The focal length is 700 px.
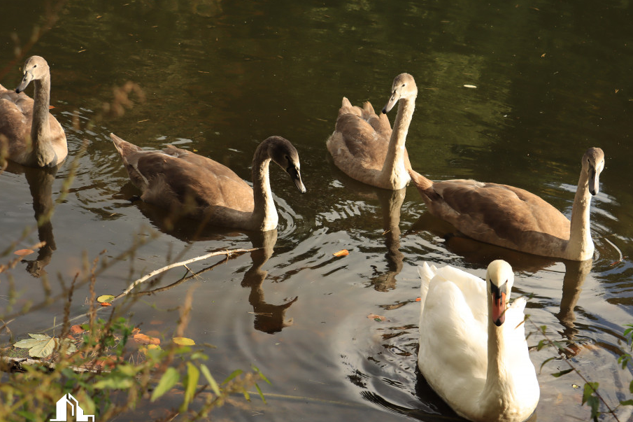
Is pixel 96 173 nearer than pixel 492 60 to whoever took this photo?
Yes

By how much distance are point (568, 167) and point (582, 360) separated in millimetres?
4932

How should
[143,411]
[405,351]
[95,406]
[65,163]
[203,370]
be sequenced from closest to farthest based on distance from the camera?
[203,370] < [95,406] < [143,411] < [405,351] < [65,163]

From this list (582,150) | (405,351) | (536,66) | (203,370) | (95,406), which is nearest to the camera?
(203,370)

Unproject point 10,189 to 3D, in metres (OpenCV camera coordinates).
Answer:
(-3.63, -0.26, 8.28)

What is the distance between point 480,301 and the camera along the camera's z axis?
5686 millimetres

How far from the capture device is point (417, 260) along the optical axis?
7741mm

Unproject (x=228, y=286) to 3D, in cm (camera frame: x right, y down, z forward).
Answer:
(-86, 74, 684)

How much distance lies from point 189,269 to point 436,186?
3.67 m

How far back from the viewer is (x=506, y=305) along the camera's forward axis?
16.2 feet

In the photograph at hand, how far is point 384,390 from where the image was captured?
5424mm

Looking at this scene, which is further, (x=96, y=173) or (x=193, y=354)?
(x=96, y=173)

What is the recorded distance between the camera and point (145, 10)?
590 inches

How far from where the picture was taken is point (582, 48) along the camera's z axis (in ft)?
52.3

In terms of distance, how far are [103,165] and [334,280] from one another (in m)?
3.81

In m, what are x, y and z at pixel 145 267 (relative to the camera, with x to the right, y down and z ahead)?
(-1.68, 0.56, 6.84)

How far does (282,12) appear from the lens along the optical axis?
15863 millimetres

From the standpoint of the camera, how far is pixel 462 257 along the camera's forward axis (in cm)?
803

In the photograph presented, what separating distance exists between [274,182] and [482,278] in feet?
10.5

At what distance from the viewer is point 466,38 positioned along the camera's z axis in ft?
51.8

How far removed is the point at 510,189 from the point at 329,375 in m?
3.99

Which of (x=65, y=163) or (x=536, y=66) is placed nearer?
(x=65, y=163)

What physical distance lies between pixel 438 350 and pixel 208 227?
3.58 meters
